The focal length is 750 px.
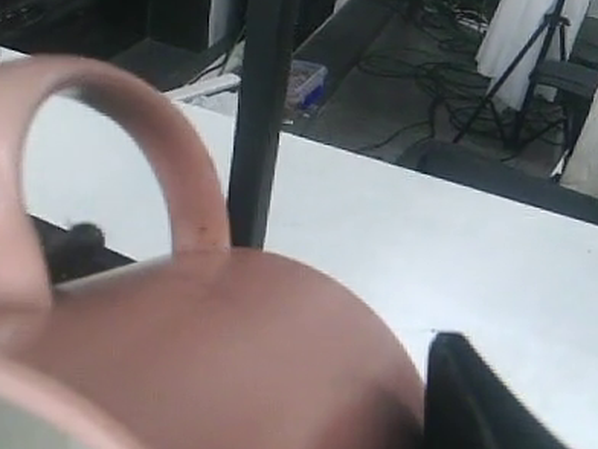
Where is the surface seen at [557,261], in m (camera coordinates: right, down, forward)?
(0.218, 0.031, 0.625)

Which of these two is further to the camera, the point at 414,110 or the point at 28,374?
the point at 414,110

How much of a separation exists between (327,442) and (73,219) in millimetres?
548

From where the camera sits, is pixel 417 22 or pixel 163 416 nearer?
pixel 163 416

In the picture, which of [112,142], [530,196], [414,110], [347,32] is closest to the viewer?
[112,142]

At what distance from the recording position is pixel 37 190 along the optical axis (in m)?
0.636

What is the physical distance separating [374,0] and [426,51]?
0.494 meters

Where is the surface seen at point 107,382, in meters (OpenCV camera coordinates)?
(-0.019, 0.016, 0.078)

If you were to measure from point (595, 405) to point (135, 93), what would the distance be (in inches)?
18.22

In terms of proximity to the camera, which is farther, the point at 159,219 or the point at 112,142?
the point at 112,142

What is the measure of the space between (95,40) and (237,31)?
0.543 meters

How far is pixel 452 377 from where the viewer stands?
9.9 cm

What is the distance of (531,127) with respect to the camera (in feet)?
8.617

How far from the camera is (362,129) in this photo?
2.471 m

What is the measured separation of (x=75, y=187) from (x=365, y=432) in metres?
0.582

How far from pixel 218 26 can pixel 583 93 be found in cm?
195.9

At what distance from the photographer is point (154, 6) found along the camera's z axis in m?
2.882

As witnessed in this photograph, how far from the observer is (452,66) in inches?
119.54

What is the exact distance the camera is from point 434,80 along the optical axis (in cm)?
289.1

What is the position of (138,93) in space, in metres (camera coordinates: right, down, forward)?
(-0.023, -0.019, 0.108)

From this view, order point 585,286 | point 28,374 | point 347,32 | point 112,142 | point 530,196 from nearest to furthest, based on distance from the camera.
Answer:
point 28,374 → point 585,286 → point 112,142 → point 530,196 → point 347,32

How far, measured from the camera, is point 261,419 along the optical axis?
87 mm

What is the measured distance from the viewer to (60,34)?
112.34 inches
